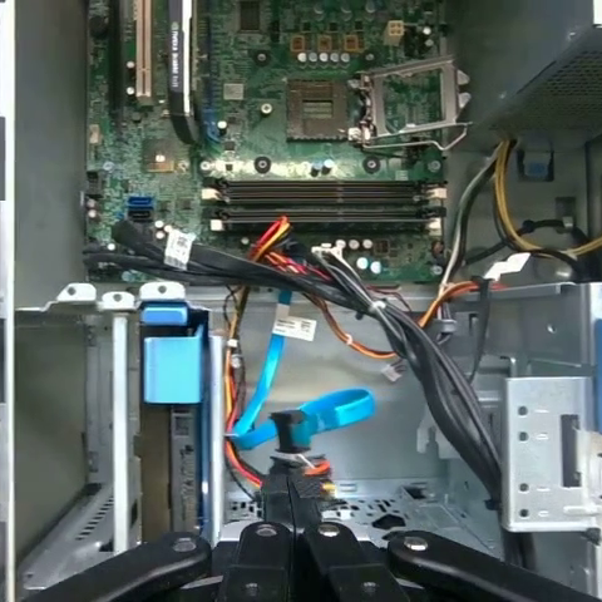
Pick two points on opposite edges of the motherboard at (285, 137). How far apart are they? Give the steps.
Physical size: about 24.4 cm
Edge pixels: (88, 133), (453, 142)
Size in pixels = sqrt((453 - 88)^2 + (142 - 133)^2) = 365 px
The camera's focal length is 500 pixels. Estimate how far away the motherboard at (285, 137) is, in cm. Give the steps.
Distance = focal length * physical size / size in pixels = 500 * 24.4 / 365 = 33.4 cm
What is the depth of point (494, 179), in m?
0.321
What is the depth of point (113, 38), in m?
0.335
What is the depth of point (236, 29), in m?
0.343
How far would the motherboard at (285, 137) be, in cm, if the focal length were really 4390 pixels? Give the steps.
Distance = focal length * physical size / size in pixels = 4390 * 24.4 / 365 = 293.5 cm
